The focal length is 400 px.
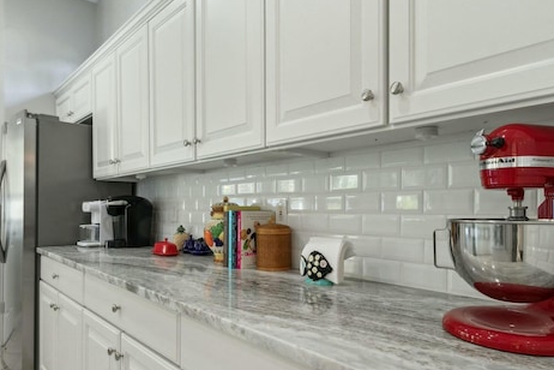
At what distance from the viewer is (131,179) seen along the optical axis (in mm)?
2973

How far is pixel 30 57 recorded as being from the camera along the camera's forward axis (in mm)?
3692

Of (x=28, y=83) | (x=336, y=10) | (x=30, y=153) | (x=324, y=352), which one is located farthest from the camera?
(x=28, y=83)

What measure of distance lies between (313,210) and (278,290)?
0.49 m

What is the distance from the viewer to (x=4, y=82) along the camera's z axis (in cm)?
352

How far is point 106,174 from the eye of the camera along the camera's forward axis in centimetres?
270

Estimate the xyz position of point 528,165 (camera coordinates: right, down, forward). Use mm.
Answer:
(447, -34, 720)

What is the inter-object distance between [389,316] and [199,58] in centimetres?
137

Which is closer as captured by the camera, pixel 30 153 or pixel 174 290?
pixel 174 290

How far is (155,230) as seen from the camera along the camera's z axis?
284cm

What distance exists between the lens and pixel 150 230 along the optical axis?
9.09 ft

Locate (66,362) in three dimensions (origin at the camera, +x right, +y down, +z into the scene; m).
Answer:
(-1.08, 0.91, 2.02)

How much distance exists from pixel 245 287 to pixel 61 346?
4.66 feet

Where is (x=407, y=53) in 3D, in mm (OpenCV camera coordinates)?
(318, -318, 1009)

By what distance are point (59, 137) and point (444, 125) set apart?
2.57 meters

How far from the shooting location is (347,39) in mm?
1155

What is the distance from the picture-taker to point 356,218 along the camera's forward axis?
148 cm

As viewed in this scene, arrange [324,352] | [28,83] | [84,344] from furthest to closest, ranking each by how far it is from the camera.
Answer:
[28,83] → [84,344] → [324,352]

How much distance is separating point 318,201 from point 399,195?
38 centimetres

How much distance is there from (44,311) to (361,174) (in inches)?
83.9

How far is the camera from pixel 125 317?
144 cm

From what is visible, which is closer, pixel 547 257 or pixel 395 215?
pixel 547 257

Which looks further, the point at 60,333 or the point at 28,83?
the point at 28,83
